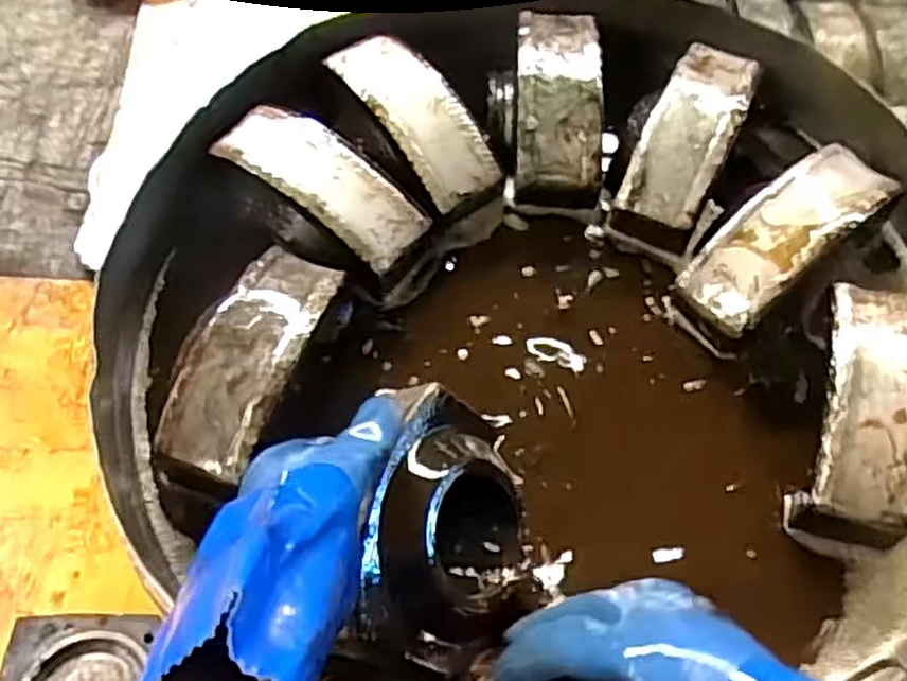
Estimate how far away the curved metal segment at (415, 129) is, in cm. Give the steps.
Endpoints: (360, 41), (479, 194)
Physical span ~ 14.7 cm
Span in pixels = sqrt((479 - 360)**2 + (194 - 41)**2) = 194 px
Focal length ~ 820 px
Depth = focal length * physical span / span in pixels = 820 * 14.7 / 194 = 62.1 cm
